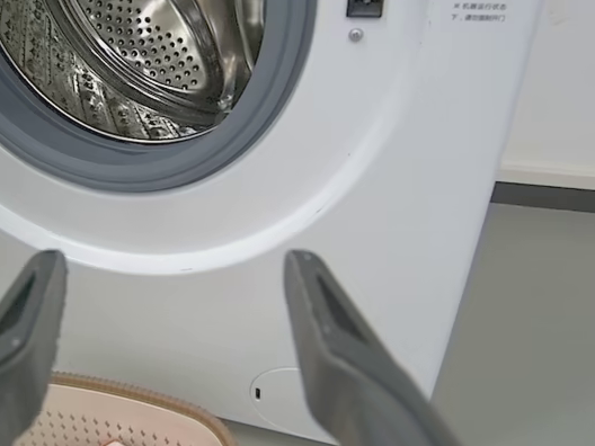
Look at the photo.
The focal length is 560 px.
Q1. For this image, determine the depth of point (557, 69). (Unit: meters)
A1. Roughly 0.96 m.

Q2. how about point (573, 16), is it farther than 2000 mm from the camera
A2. Nope

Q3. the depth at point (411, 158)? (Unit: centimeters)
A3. That's 41 cm.

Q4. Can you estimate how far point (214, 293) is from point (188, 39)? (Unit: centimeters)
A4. Roughly 43 cm.

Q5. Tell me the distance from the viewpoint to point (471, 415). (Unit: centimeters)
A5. Around 71 cm.

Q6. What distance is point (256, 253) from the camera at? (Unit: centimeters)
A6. It's roughly 48 cm from the lens.

